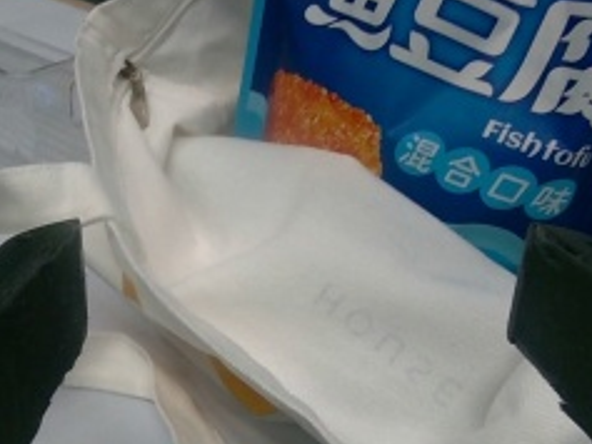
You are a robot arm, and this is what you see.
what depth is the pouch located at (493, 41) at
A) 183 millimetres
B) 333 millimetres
A
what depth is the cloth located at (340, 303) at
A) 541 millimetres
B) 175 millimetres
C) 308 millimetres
B
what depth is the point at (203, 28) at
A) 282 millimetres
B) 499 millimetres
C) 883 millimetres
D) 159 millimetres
A
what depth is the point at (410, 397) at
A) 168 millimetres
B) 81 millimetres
A
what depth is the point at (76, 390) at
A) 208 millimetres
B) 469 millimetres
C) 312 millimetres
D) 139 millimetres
A
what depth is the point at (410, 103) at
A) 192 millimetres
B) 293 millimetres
A
